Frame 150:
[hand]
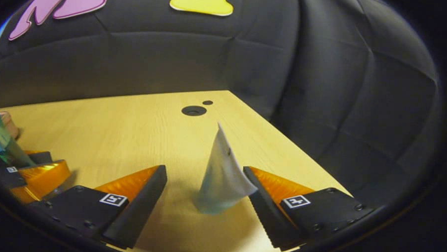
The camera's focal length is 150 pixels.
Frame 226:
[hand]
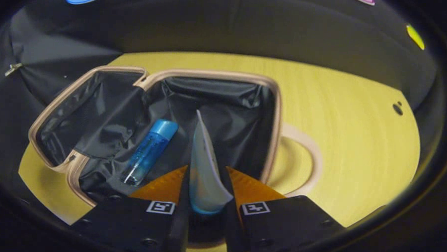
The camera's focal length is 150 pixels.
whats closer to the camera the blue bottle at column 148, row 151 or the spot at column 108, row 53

blue bottle at column 148, row 151

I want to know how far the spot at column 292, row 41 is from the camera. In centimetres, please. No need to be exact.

29

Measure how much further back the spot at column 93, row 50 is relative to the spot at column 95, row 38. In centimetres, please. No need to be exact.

5

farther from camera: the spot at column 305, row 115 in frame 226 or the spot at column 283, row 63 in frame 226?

spot at column 283, row 63 in frame 226

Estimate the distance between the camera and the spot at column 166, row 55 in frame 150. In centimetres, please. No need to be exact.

36

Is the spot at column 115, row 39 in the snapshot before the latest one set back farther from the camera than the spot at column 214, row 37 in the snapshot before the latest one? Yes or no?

No

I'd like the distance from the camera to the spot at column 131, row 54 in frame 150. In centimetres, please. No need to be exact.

31

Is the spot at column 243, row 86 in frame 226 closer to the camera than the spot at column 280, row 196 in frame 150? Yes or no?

No

